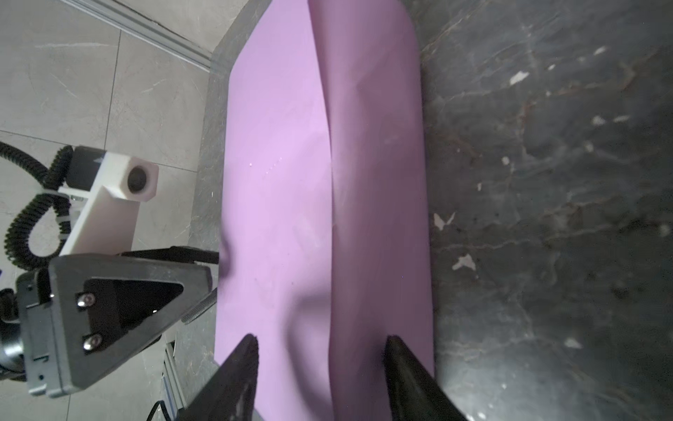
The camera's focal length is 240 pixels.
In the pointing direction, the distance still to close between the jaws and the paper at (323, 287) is 7 mm.
